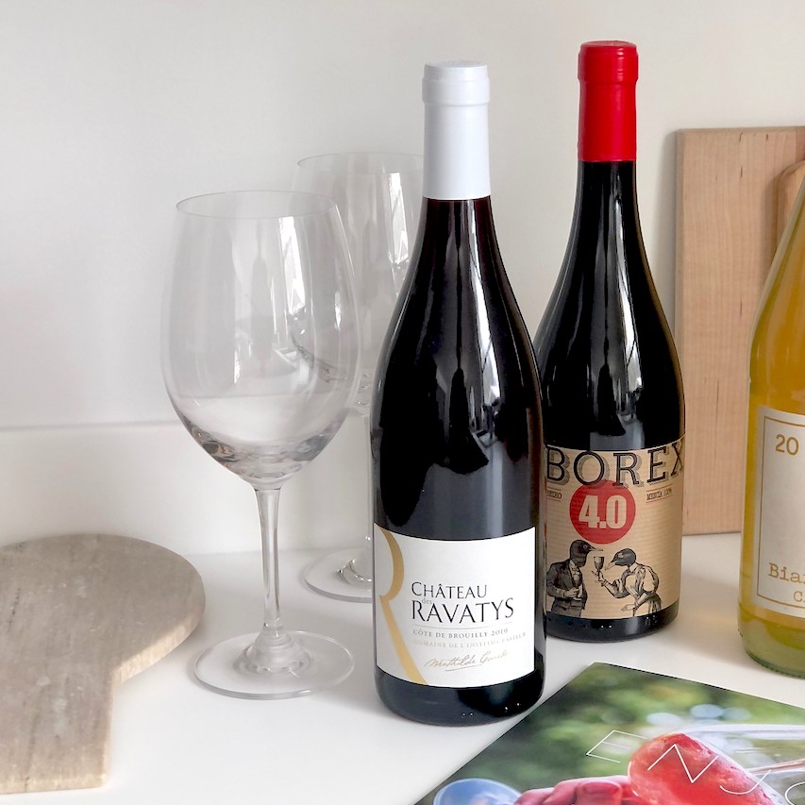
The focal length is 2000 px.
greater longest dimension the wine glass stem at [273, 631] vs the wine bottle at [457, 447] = The wine bottle.
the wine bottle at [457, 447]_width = 2.9 inches.
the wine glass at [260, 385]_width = 3.3 inches.
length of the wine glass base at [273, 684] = 3.0 inches.
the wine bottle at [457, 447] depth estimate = 35.0 inches.
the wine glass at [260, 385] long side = 8.9 inches.
